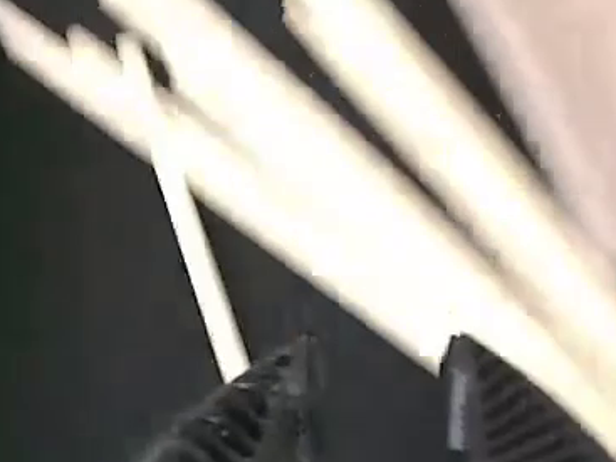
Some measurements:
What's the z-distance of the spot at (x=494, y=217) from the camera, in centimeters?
20.3 cm

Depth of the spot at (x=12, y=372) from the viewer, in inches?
7.7 in

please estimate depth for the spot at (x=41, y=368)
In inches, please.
7.7 in

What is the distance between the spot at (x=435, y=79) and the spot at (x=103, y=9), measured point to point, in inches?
3.4 in

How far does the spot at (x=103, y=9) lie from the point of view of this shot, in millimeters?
197 mm

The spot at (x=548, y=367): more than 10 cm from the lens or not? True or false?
True

